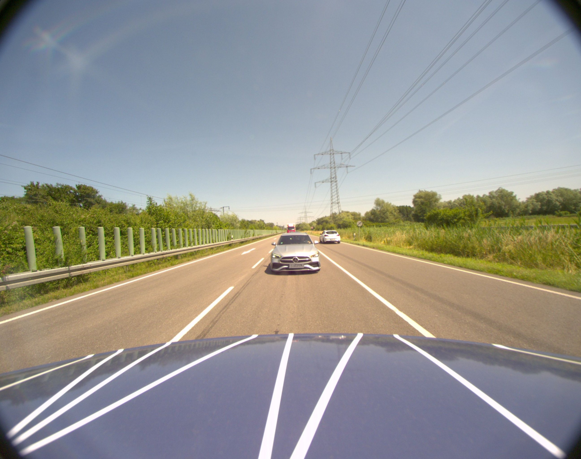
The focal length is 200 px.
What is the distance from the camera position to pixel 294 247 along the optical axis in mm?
8225

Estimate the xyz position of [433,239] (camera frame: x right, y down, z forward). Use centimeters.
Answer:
(870, 47, 1252)

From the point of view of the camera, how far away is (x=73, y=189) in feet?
130

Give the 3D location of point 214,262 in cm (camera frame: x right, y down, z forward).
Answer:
(-439, 175, 1158)

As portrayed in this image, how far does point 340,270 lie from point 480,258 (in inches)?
245

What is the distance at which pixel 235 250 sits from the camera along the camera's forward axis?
18.5 metres

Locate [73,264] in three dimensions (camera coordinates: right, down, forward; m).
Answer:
(-6.89, 1.02, 6.45)

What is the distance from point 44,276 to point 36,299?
69cm

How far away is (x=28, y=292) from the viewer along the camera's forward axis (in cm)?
538

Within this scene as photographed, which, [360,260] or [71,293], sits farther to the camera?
[360,260]

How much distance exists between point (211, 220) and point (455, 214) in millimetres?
25910

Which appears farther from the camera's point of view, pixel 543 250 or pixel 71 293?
pixel 543 250

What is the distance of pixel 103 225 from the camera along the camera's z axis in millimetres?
10366

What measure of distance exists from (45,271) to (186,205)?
1610cm

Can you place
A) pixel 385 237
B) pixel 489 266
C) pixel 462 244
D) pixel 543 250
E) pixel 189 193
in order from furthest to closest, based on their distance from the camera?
pixel 189 193 → pixel 385 237 → pixel 462 244 → pixel 489 266 → pixel 543 250

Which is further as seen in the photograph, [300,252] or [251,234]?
[251,234]

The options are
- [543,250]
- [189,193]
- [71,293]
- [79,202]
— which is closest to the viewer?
[71,293]

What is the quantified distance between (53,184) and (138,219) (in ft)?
139

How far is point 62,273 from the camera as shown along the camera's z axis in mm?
5854

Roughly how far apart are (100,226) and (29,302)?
558 centimetres

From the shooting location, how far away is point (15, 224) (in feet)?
26.7

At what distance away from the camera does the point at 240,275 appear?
8.04 m

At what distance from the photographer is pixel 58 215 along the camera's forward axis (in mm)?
8673
